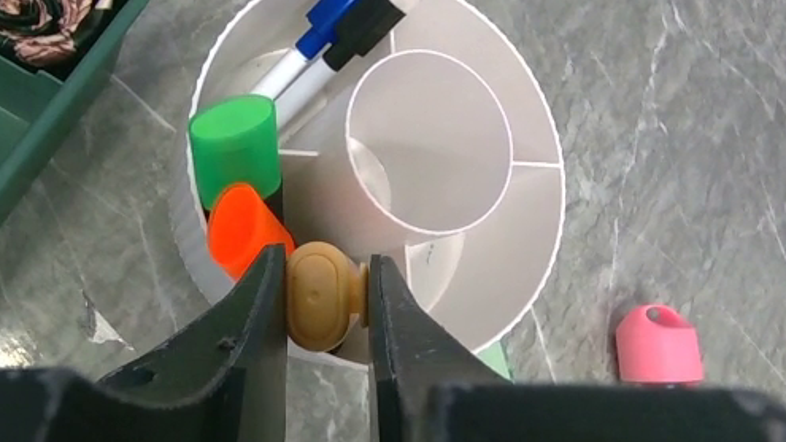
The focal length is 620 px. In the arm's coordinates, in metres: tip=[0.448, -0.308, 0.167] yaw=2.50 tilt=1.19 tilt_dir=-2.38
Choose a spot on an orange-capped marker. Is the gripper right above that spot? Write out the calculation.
Orange-capped marker: at (243, 226)
Where the gripper would land: (219, 311)
Error right in the image ≈ -0.017 m, ignoring height (the point only appears right of the landing spot because of the viewpoint)
Error up in the image ≈ 0.014 m
Image right, in the arm's axes = (cos(yaw), sin(yaw)) = (cos(2.50), sin(2.50)) = (-0.801, 0.598)
Image up, in the arm's axes = (-sin(yaw), cos(yaw)) = (-0.598, -0.801)
Move = error right × image right + error up × image up = -0.017 × (-0.801, 0.598) + 0.014 × (-0.598, -0.801) = (0.005, -0.021) m
New position = tip + move = (0.448, -0.308) + (0.005, -0.021) = (0.453, -0.329) m
Length of the move = √(0.005² + (-0.021)²) = 0.022 m
Lined up (within 0.02 m)? 0.022 ≥ 0.02, so no
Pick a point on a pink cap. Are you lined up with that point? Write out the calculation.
Pink cap: at (656, 342)
Where the gripper would land: (219, 311)
Error right in the image ≈ 0.227 m
Error up in the image ≈ -0.009 m
Image right, in the arm's axes = (cos(yaw), sin(yaw)) = (cos(2.50), sin(2.50)) = (-0.801, 0.598)
Image up, in the arm's axes = (-sin(yaw), cos(yaw)) = (-0.598, -0.801)
Move = error right × image right + error up × image up = 0.227 × (-0.801, 0.598) + (-0.009) × (-0.598, -0.801) = (-0.176, 0.143) m
New position = tip + move = (0.448, -0.308) + (-0.176, 0.143) = (0.272, -0.165) m
Length of the move = √((-0.176)² + 0.143²) = 0.227 m
Lined up (within 0.02 m)? 0.227 ≥ 0.02, so no
